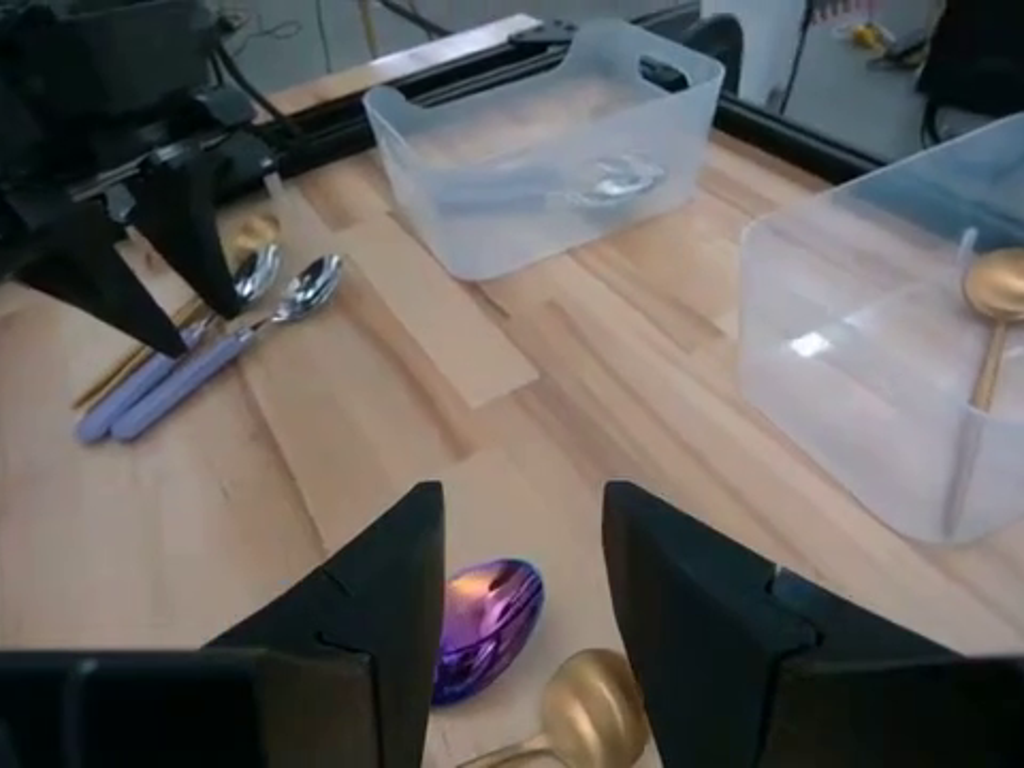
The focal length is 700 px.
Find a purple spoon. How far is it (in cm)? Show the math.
Position in the image: (496, 589)
Opposite edges: (483, 688), (497, 561)
Span in the image = sqrt((497 - 483)^2 + (688 - 561)^2) = 128 px
Actual span: about 4.3 cm
Depth = focal length * actual span / span in the image = 700 * 4.3 / 128 = 23.5 cm
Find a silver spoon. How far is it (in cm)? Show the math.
Position in the image: (310, 291)
Opposite edges: (121, 438), (339, 267)
Span in the image = sqrt((339 - 121)^2 + (438 - 267)^2) = 277 px
Actual span: about 15.7 cm
Depth = focal length * actual span / span in the image = 700 * 15.7 / 277 = 39.7 cm
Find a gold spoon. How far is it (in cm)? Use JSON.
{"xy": [594, 724], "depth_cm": 22.2}
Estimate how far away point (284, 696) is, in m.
0.036
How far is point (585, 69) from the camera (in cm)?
52.5
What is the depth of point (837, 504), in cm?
28.6
